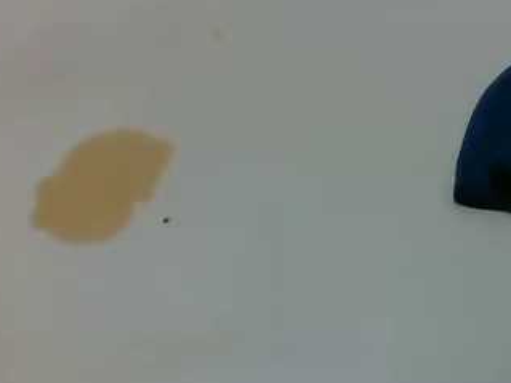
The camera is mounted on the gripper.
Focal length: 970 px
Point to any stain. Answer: column 103, row 185
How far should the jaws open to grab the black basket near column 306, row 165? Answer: I can't spot any black basket.
